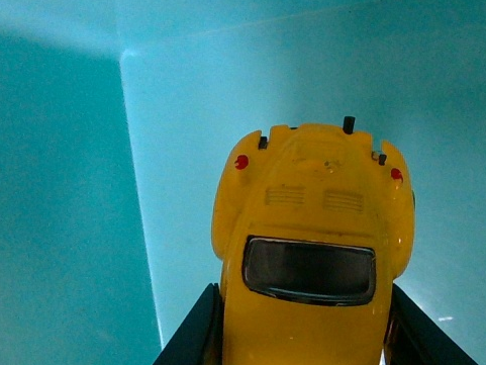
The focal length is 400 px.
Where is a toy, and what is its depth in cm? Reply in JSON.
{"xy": [308, 288], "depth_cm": 7.9}
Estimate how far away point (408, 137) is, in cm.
17.6
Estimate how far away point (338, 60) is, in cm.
17.7
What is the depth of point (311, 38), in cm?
17.9
